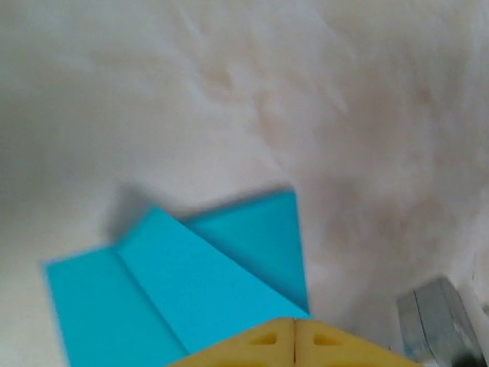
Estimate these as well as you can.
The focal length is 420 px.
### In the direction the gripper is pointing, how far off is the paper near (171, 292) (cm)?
About 4.1 centimeters.

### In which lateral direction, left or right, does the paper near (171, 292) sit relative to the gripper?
Left.

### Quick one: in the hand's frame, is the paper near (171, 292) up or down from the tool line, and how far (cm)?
2.1 centimeters down.

